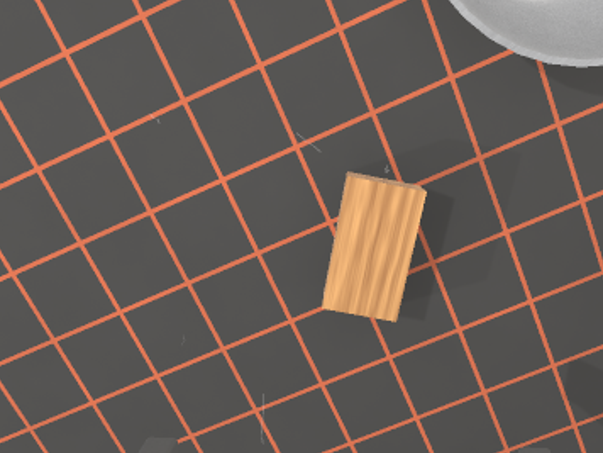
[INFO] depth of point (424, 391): 33 centimeters
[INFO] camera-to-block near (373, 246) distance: 29 centimeters
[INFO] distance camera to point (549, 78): 29 centimeters
